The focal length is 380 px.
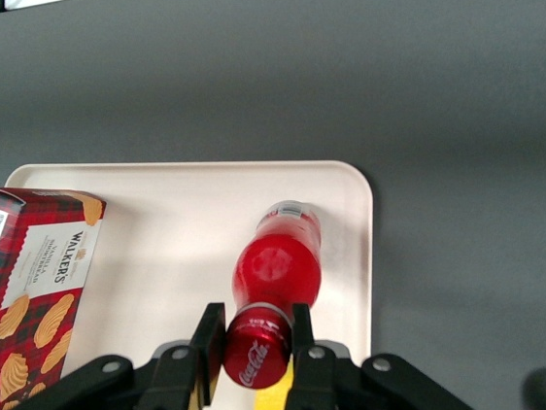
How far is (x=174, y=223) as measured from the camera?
36.3cm

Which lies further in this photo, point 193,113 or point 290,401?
point 193,113

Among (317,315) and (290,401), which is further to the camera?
(317,315)

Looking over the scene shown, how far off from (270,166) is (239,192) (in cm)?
3.8

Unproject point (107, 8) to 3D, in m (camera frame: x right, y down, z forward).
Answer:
(-0.172, -0.205, 0.382)

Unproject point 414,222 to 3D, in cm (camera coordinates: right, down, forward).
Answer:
(12.0, 1.4, 31.6)

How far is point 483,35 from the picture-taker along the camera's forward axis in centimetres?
30.5

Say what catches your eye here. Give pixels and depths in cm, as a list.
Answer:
- bottle (277, 262): 18.0 cm
- tray (175, 223): 36.3 cm

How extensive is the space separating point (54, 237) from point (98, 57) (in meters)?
0.19

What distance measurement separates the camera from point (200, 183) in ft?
1.17

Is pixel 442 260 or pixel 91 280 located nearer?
pixel 442 260

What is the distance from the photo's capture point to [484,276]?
0.30 meters

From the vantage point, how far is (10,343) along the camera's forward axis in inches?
12.38

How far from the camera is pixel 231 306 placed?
349mm

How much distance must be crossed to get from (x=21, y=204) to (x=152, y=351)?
0.18 metres

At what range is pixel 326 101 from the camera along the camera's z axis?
333mm

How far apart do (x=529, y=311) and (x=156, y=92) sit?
38.3 centimetres

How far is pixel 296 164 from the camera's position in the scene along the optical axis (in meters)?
0.33
